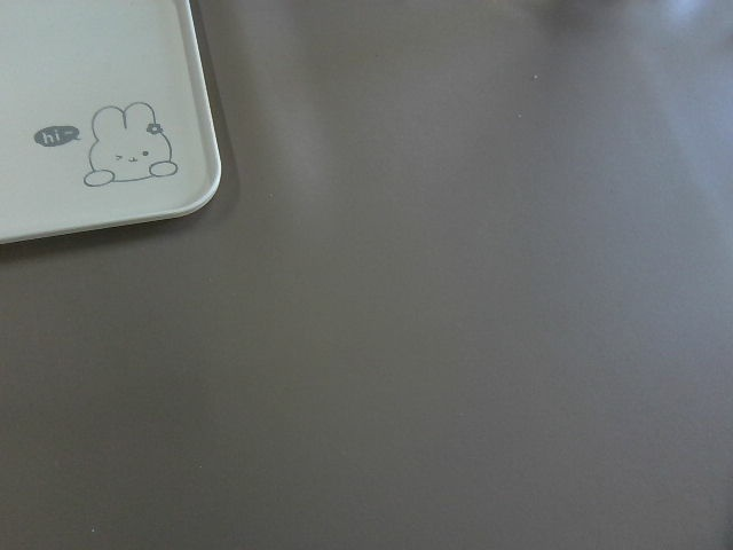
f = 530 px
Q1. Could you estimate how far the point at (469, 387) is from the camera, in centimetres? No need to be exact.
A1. about 34 centimetres

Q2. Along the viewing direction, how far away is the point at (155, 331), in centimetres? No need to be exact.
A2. about 33 centimetres

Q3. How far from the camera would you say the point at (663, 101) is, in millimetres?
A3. about 452 millimetres

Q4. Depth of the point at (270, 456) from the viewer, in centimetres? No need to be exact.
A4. about 31 centimetres

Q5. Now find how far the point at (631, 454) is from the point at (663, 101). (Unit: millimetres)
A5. about 297 millimetres

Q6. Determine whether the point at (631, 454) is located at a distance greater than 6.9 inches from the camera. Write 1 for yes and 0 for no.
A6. 1

